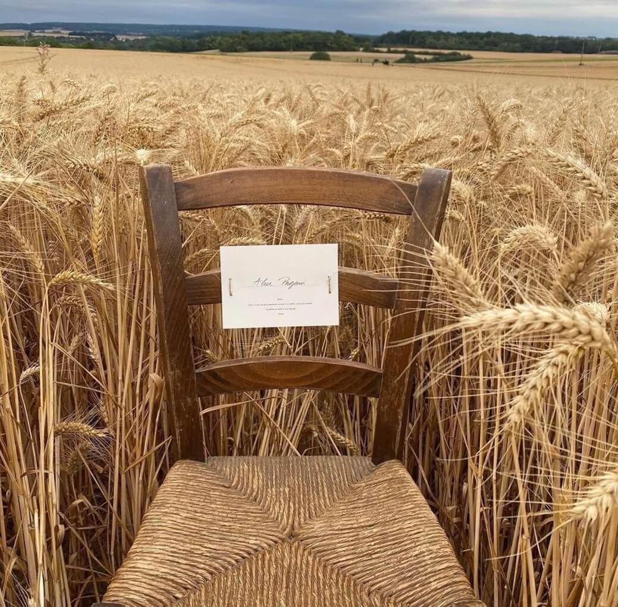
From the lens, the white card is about 118.5 centimetres away.
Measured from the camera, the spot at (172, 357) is 117.9 centimetres away.
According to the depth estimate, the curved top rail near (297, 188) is 118.3 centimetres from the camera.
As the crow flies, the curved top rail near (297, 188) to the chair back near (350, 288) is 15.2 centimetres.
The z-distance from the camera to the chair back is 120.1 centimetres.
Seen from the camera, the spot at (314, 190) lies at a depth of 118.4 centimetres.
